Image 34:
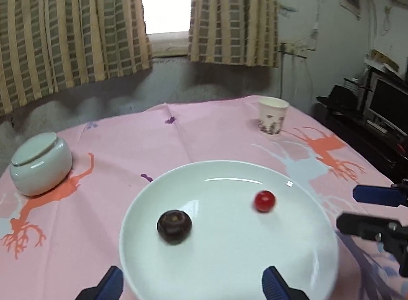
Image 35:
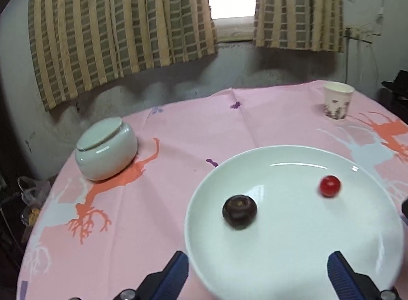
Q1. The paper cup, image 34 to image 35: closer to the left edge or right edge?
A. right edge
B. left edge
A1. A.

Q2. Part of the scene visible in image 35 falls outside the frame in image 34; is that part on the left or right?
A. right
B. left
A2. B.

